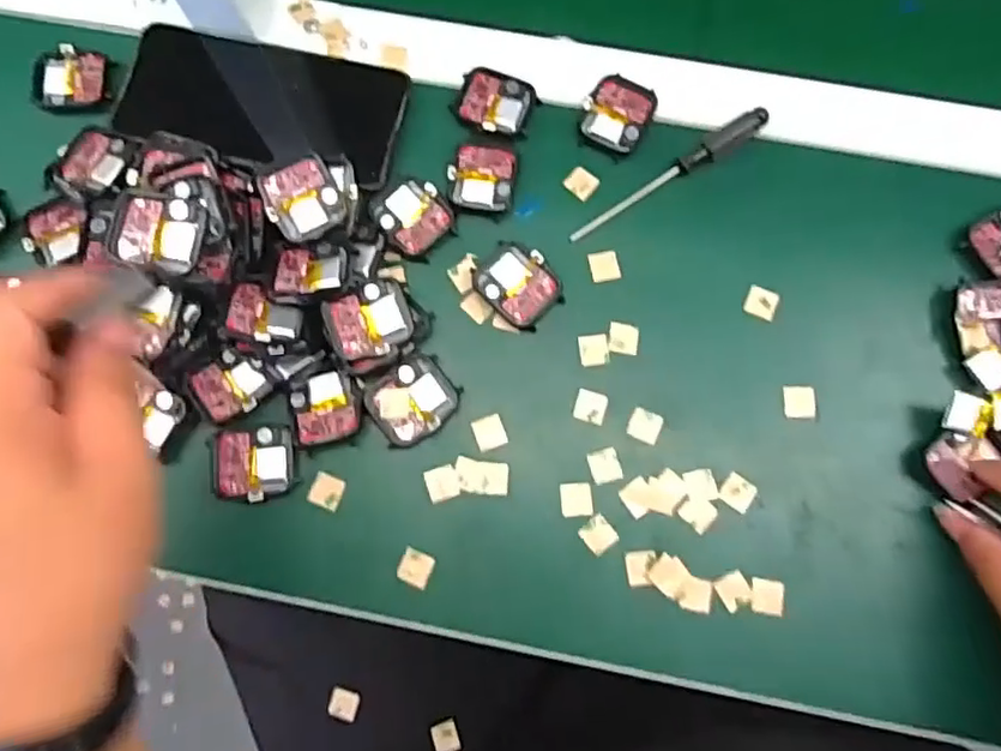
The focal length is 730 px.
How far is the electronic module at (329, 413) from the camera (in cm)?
38.6
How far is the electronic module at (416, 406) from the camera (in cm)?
38.7
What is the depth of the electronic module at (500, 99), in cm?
42.8
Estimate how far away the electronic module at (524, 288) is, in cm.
40.3
